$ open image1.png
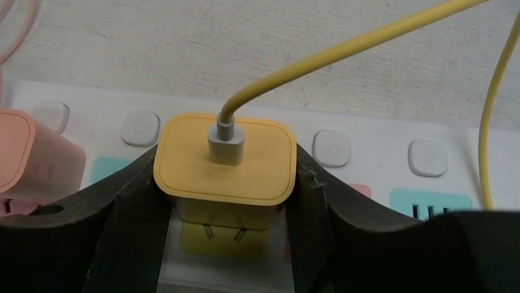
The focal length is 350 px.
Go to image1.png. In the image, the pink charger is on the left.
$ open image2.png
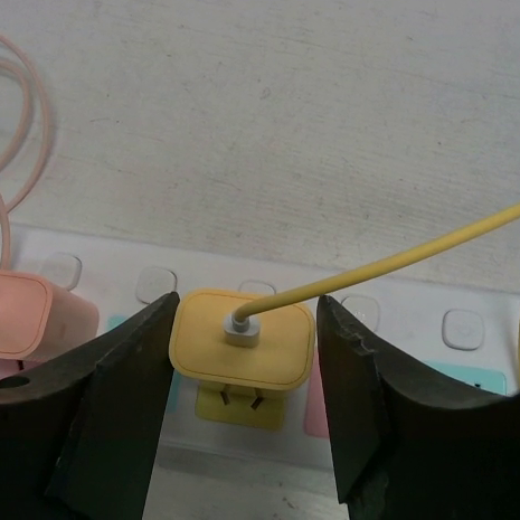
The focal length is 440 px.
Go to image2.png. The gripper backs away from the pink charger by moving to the right.
